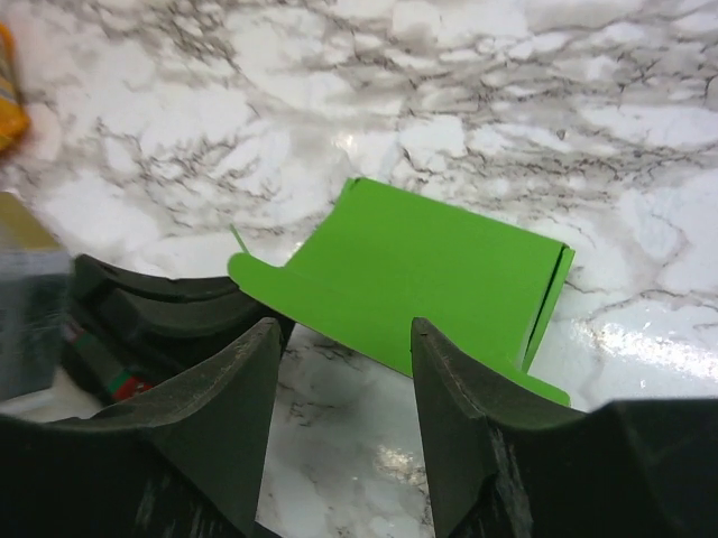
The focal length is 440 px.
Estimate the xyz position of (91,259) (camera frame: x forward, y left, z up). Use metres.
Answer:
(0.161, 0.100, 0.004)

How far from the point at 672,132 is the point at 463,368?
224 mm

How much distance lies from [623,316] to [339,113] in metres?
0.215

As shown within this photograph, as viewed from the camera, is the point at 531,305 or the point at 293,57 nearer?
the point at 531,305

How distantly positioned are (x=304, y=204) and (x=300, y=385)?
0.117 metres

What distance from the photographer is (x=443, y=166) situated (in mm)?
272

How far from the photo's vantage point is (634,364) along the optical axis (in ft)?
0.718

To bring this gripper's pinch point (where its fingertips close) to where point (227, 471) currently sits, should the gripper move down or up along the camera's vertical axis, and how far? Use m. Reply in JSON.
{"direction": "down", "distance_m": 0.022}

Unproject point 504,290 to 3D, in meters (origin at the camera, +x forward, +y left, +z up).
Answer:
(0.202, -0.065, -0.009)

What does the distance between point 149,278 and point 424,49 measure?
23.0 cm

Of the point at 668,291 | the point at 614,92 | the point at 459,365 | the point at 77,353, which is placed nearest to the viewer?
the point at 459,365

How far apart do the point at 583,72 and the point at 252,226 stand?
229mm

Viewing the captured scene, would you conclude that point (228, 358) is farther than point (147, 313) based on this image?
No

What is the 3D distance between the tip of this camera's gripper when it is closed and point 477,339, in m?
0.068

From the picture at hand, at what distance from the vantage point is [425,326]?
5.22 inches

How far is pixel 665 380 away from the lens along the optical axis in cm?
21.3

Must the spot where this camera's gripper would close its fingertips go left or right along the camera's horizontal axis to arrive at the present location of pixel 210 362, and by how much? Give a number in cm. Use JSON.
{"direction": "left", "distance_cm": 3.0}

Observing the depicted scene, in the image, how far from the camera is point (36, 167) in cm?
38.8

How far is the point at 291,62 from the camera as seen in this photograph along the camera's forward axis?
32.6 cm

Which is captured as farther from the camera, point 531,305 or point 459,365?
point 531,305

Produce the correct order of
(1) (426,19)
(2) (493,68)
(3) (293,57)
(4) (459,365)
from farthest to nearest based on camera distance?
(3) (293,57) → (1) (426,19) → (2) (493,68) → (4) (459,365)

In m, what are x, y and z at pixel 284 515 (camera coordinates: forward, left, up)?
(0.255, 0.045, -0.143)

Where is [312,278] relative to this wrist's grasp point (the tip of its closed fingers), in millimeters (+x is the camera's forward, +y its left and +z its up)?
(66, 18, 16)

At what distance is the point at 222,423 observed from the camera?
0.089 m

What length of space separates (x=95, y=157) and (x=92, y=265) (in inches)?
10.38

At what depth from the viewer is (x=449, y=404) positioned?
0.086m

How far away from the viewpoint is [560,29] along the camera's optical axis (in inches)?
10.58
